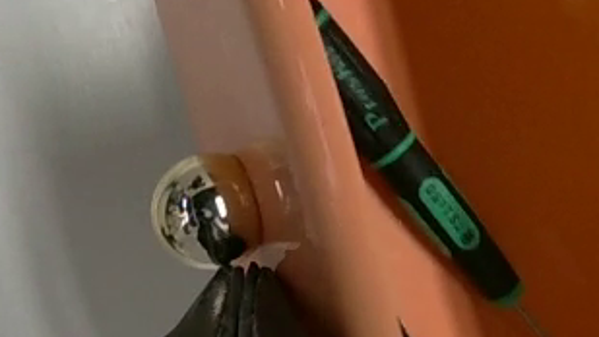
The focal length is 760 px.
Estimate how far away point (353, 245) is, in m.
0.104
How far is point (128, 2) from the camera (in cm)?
34.8
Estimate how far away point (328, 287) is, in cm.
10.9
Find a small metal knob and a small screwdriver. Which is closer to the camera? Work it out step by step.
Small metal knob: at (206, 221), depth ≈ 12.3 cm
Small screwdriver: at (386, 144), depth ≈ 17.7 cm
Depths: 12.3 < 17.7
Answer: small metal knob
